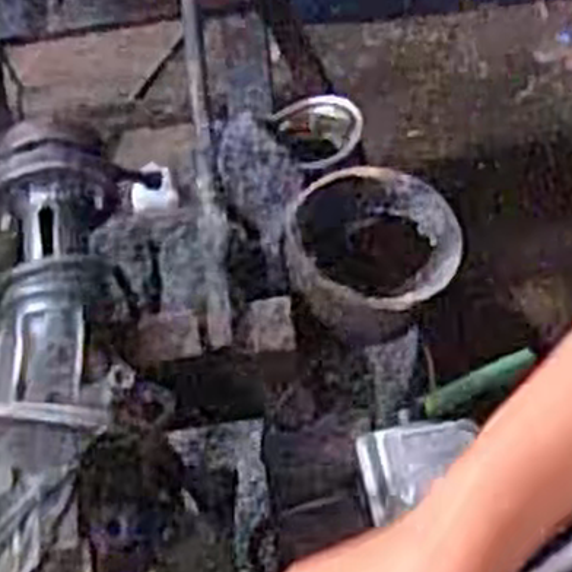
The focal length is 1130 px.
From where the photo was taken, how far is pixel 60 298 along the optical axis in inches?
28.69

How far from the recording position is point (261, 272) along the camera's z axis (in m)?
0.81

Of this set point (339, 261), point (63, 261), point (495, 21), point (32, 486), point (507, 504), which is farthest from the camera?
point (495, 21)

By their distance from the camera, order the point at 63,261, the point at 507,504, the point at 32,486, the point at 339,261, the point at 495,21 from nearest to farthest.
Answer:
the point at 507,504 → the point at 32,486 → the point at 63,261 → the point at 339,261 → the point at 495,21

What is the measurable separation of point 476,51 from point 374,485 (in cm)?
117.2

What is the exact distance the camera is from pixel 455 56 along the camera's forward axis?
1.78 m

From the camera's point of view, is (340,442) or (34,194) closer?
(34,194)

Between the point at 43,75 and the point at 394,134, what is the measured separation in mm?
566

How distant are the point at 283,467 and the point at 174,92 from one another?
0.68 m

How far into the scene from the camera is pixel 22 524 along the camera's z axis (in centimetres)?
63.3

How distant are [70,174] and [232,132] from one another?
13.7 centimetres

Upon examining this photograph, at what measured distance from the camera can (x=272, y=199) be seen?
2.739ft

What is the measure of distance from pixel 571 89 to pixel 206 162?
42.35 inches

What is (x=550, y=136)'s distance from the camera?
5.769 ft

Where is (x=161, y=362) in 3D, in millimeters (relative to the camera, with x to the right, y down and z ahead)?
(-83, 51, 766)

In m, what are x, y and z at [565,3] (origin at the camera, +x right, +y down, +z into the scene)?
(0.445, -0.449, 1.759)

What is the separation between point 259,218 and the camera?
827 millimetres

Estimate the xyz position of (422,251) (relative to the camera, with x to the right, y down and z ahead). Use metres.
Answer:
(0.102, -0.026, 0.844)

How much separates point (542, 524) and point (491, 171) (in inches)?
55.59

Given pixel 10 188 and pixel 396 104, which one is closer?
pixel 10 188

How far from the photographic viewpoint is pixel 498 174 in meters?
1.75

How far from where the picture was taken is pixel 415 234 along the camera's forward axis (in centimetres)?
85.2

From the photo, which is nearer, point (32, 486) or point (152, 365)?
point (32, 486)
